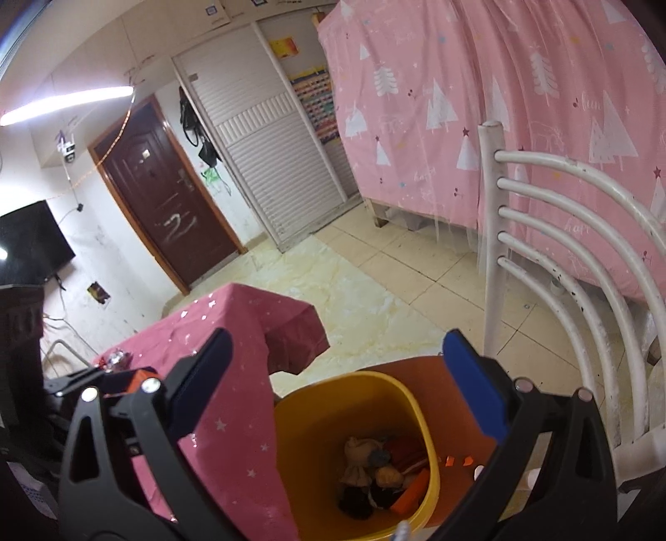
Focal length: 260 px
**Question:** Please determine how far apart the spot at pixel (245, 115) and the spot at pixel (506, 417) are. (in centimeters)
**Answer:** 213.8

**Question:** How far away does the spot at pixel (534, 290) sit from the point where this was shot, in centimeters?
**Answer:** 22.5

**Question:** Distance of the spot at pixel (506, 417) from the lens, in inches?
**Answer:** 2.2

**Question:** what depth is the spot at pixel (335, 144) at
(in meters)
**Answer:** 2.086

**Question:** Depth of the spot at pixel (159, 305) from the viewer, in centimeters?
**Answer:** 230.1

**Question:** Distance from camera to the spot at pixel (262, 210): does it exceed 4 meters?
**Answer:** Nope.

